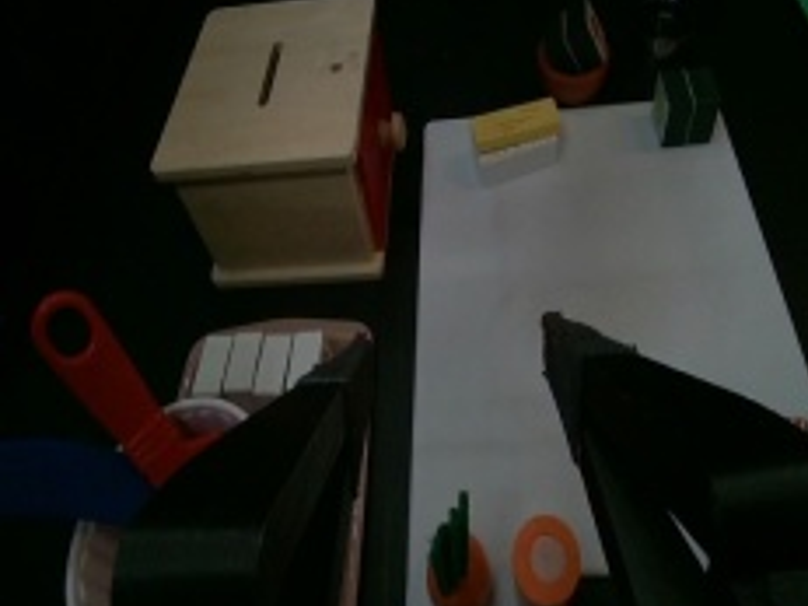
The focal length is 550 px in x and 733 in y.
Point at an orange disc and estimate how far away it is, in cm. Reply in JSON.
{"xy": [543, 558], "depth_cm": 27.0}
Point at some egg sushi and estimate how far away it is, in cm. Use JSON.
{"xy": [515, 134], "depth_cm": 40.3}
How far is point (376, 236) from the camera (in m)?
0.388
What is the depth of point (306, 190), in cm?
35.0
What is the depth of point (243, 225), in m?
0.372
